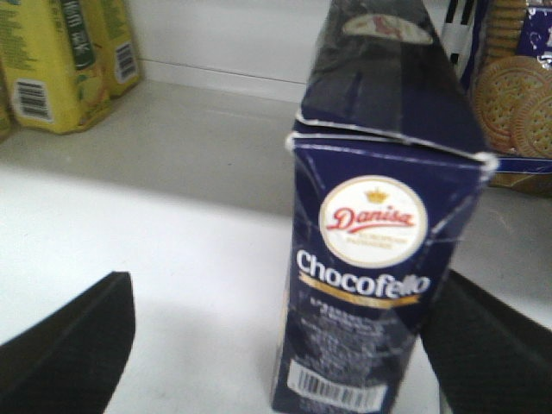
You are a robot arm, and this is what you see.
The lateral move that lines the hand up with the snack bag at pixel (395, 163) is 25 millimetres right.
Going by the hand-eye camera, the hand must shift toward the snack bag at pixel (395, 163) up.
